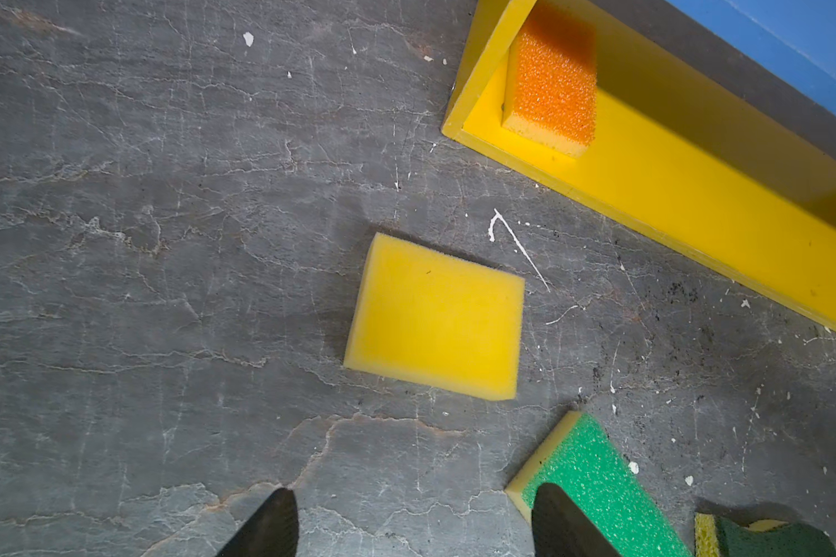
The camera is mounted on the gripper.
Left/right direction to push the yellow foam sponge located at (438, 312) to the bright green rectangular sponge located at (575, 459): right.
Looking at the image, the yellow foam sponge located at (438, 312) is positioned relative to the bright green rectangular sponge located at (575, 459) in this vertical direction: up.
